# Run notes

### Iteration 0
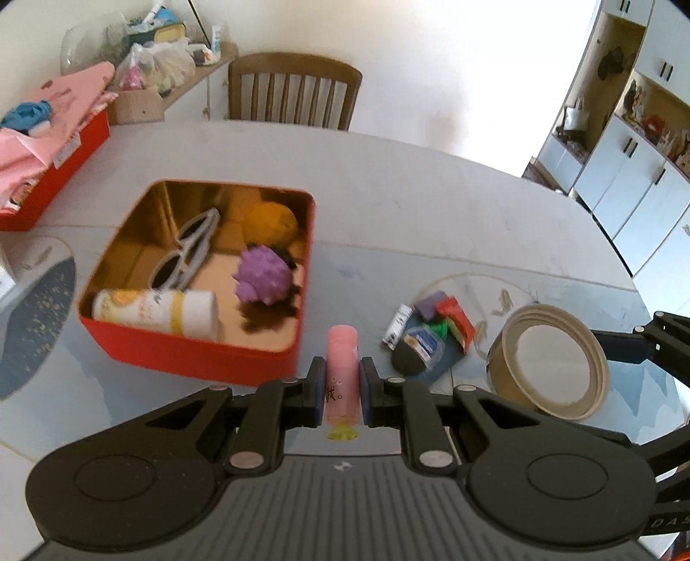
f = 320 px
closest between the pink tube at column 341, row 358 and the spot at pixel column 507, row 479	the spot at pixel column 507, row 479
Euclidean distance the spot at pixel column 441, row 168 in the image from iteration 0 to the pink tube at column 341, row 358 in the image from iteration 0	50cm

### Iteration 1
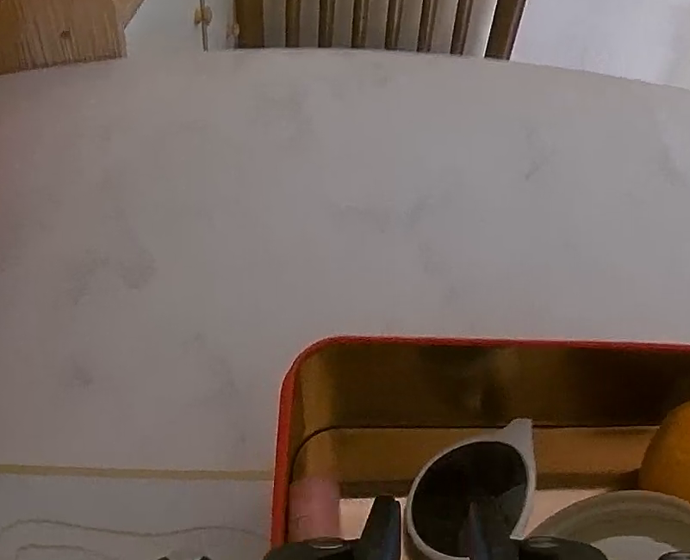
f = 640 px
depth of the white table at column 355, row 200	33cm
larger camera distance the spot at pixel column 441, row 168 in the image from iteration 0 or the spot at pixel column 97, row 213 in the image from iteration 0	the spot at pixel column 441, row 168 in the image from iteration 0

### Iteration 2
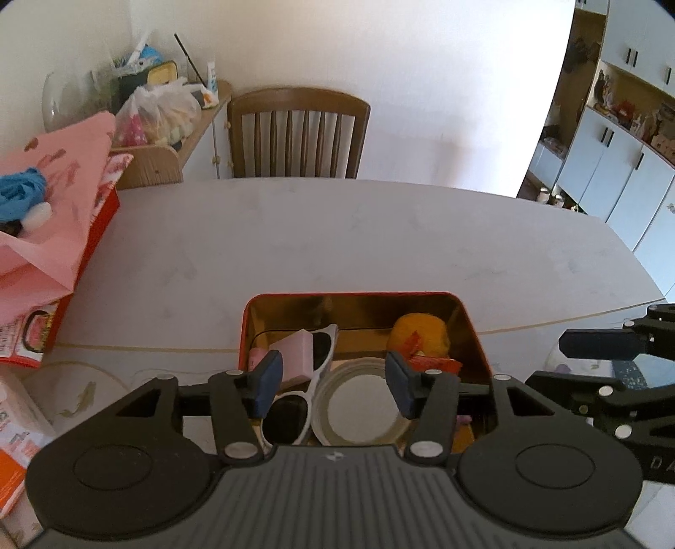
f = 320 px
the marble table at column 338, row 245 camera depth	39cm
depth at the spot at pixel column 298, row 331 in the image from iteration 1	27cm

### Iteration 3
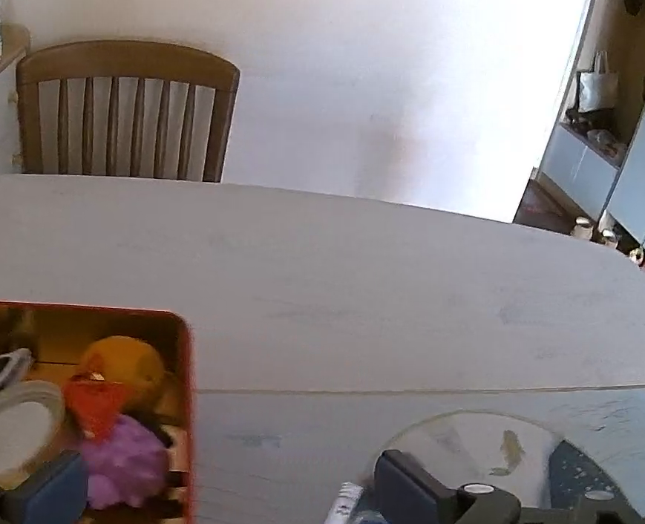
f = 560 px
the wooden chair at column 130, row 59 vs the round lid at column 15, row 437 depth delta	79cm
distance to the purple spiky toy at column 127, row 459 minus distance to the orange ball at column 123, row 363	-4cm
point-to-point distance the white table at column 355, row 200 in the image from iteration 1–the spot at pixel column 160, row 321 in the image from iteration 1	12cm

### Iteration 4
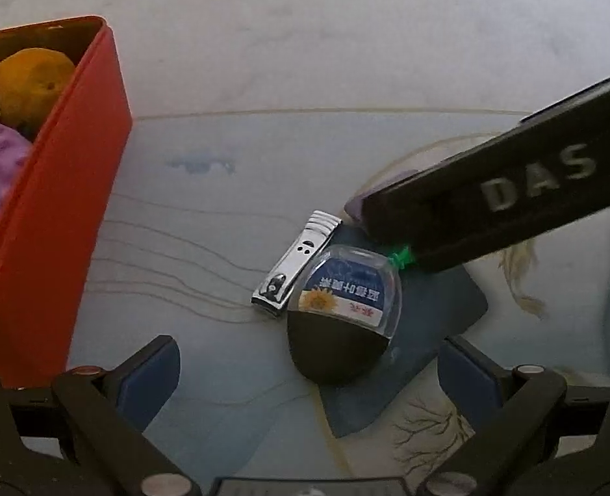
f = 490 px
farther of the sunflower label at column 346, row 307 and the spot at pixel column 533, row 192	the sunflower label at column 346, row 307
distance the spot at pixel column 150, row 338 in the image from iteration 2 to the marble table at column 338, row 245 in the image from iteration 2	25cm
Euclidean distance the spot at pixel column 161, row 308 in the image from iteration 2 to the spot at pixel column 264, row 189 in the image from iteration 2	25cm

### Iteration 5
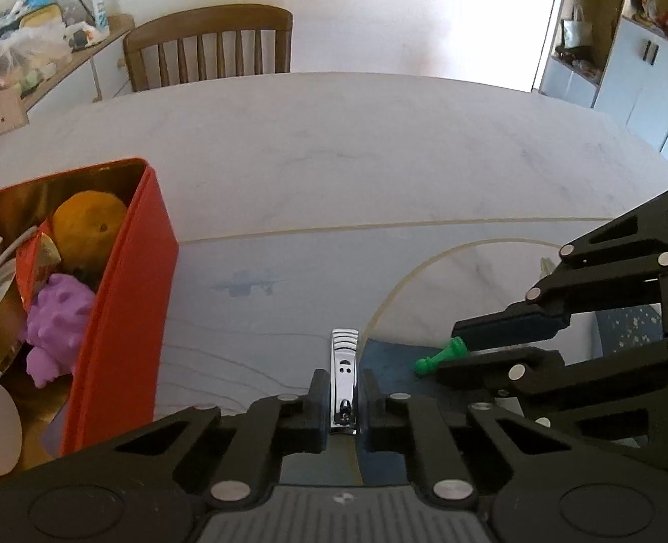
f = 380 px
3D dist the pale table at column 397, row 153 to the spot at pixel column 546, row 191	14cm
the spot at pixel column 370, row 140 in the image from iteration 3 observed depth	134cm
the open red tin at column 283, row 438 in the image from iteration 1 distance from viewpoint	16cm
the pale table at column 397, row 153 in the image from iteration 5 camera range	31cm
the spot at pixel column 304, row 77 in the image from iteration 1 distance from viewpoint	41cm
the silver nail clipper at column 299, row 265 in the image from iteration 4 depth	19cm
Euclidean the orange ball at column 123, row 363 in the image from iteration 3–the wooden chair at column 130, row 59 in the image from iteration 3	92cm
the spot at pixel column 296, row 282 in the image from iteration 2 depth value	35cm
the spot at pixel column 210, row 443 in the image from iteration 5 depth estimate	8cm
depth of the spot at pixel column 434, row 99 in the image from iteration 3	132cm
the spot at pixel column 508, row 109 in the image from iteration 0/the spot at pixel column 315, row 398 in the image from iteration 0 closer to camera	the spot at pixel column 315, row 398 in the image from iteration 0
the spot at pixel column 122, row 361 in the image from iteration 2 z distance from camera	25cm
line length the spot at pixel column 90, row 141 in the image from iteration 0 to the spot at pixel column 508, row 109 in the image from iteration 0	140cm
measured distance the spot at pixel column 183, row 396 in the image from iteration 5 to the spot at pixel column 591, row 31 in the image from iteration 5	340cm
